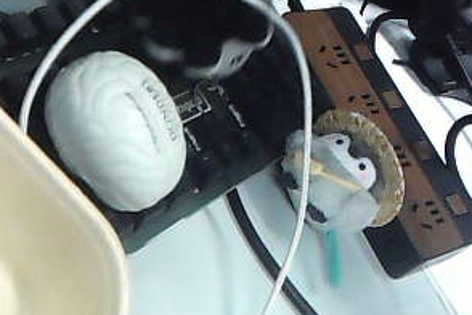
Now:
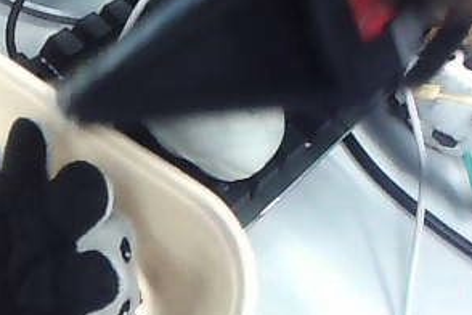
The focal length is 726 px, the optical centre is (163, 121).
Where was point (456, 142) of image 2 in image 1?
[325, 219]
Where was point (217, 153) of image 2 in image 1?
[114, 181]
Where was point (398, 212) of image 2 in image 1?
[261, 274]
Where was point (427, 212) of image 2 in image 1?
[287, 279]
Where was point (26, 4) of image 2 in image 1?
out of view
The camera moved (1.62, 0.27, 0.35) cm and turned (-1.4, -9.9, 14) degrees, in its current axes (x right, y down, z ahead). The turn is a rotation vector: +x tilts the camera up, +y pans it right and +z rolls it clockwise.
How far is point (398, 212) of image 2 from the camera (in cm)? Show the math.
In image 1: (261, 274)
Lens distortion: small
With the camera's turn undone = (261, 274) rotated by (1.4, 9.9, -14) degrees = (425, 217)
Shift in x = 425 - 398 = 27 px
Pixels from centre = 425 - 163 = 262 px
Depth = (focal length * move right - pixels from centre * move ahead) / shift = (726 * 1.62 - 262 * 0.35) / 27 = (1176.12 - 91.7) / 27 = 1084.42 / 27 = 40.2 cm
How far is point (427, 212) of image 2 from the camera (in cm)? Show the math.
In image 1: (287, 279)
Lens distortion: small
With the camera's turn undone = (287, 279) rotated by (1.4, 9.9, -14) degrees = (454, 216)
Shift in x = 454 - 427 = 27 px
Pixels from centre = 454 - 163 = 291 px
Depth = (focal length * move right - pixels from centre * move ahead) / shift = (726 * 1.62 - 291 * 0.35) / 27 = (1176.12 - 101.85) / 27 = 1074.27 / 27 = 39.8 cm
